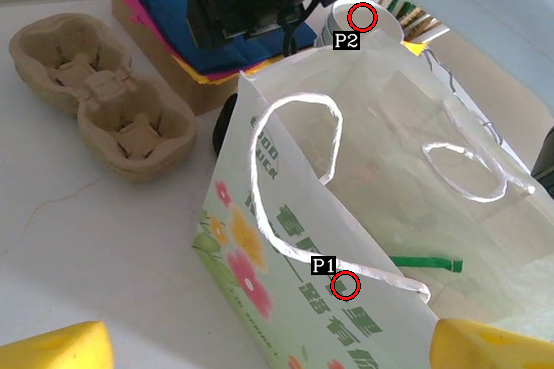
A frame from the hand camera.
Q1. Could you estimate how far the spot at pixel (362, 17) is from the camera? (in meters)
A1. ~0.453 m.

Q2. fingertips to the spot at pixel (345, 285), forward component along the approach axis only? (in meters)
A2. ~0.102 m.

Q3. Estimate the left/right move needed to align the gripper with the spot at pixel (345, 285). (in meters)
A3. Right 0.041 m.

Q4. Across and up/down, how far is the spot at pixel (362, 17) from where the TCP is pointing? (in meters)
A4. Right 0.106 m, up 0.053 m.

